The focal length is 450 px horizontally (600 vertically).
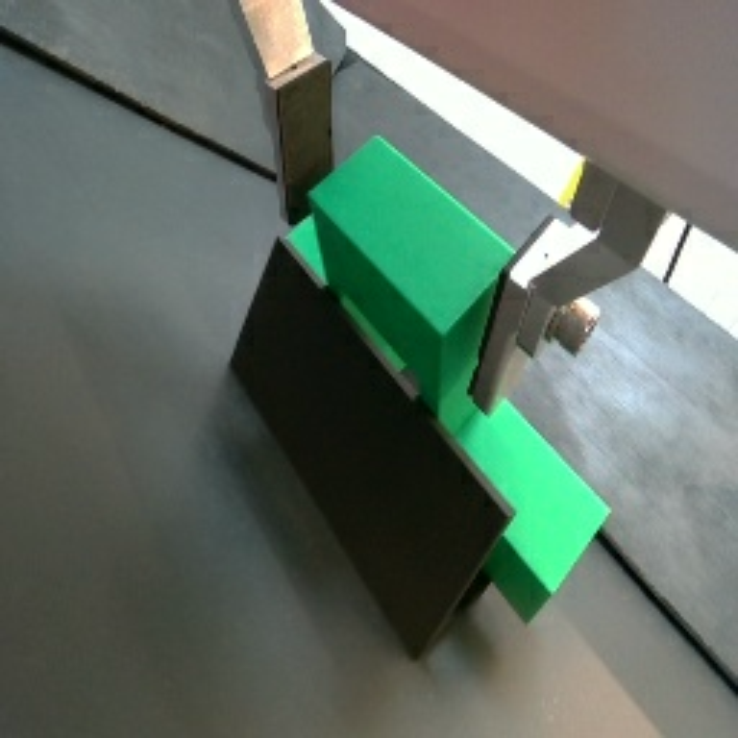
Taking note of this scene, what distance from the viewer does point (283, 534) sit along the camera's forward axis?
147mm

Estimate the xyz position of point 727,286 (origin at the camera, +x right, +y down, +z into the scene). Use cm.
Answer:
(36.9, -6.4, 44.8)

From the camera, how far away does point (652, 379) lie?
1.194 ft

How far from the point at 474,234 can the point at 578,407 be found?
273 mm

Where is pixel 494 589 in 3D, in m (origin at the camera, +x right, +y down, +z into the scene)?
(0.059, 0.072, 0.198)

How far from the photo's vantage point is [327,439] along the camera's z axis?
6.51 inches

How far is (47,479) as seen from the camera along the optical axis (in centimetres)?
11.3

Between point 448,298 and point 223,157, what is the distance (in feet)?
1.306

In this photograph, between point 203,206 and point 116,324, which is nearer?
point 116,324

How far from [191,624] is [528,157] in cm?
59.5

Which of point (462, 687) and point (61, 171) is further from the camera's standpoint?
point (61, 171)

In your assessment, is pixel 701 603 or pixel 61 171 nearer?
pixel 61 171

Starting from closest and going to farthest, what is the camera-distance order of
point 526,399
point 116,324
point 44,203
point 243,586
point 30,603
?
point 30,603 → point 243,586 → point 116,324 → point 44,203 → point 526,399

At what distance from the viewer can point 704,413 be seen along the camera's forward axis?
347 mm

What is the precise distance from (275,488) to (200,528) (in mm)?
35

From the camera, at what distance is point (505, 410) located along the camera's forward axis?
0.543 feet

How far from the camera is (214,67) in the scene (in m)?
0.440

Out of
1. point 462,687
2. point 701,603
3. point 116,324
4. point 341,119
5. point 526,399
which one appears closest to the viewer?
point 462,687

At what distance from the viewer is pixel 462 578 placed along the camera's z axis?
0.134m

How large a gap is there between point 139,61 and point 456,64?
1.317 ft

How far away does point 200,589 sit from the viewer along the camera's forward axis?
0.117 meters

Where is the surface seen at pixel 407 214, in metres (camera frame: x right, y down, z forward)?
(0.014, -0.036, 0.136)

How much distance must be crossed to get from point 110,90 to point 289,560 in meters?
0.357
